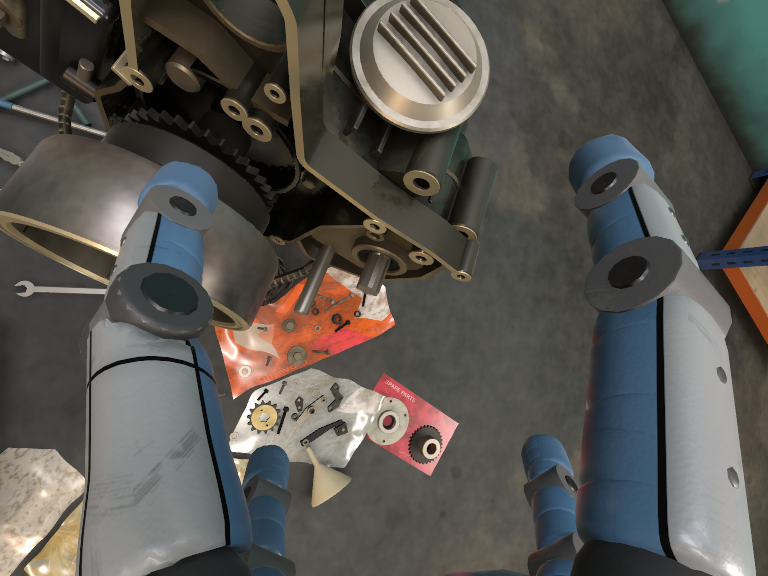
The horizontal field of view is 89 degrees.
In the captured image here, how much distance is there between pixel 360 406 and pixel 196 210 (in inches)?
28.97

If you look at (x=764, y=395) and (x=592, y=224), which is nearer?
(x=592, y=224)

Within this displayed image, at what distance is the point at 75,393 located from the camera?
0.61 m

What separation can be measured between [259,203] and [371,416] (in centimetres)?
65.6

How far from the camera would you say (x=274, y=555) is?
106mm

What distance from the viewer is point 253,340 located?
2.316 feet

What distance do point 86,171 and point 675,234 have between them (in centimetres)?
17.7

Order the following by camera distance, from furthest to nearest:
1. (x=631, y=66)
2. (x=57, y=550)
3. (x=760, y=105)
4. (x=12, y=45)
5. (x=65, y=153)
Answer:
(x=760, y=105), (x=631, y=66), (x=57, y=550), (x=12, y=45), (x=65, y=153)

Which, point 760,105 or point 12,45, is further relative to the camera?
point 760,105

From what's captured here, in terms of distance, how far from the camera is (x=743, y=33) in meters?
1.09

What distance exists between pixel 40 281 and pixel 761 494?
6.587 feet

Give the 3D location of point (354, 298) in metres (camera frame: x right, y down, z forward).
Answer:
(-0.059, 0.021, 0.780)

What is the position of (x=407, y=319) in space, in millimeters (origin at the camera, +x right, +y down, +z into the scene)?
(49, 66, 822)

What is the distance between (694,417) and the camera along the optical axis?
0.142ft

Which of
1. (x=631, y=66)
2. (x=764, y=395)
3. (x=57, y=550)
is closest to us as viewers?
(x=57, y=550)

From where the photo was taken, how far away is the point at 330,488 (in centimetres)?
68.4

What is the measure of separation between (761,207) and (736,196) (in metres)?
0.13

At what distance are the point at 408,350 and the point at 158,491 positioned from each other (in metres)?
0.79

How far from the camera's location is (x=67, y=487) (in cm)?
59.7

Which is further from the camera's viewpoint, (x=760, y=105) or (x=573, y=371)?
(x=760, y=105)

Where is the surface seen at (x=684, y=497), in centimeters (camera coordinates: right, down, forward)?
(3.0, 2.1, 3.9)

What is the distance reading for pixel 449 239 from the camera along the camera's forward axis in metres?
0.24

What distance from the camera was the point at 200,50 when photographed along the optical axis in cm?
15.5
